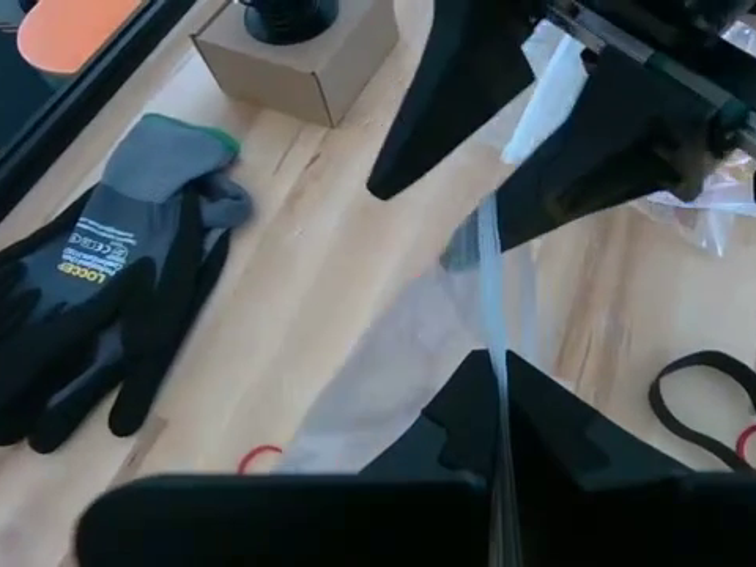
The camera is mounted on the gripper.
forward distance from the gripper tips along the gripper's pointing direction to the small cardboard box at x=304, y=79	10.7 inches
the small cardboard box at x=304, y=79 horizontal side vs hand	left
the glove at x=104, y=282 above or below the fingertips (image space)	above
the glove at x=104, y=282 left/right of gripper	left
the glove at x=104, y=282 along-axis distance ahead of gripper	7.8 inches
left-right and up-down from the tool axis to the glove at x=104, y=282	left by 8.8 inches, then down by 1.9 inches
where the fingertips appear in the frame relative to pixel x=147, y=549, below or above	above
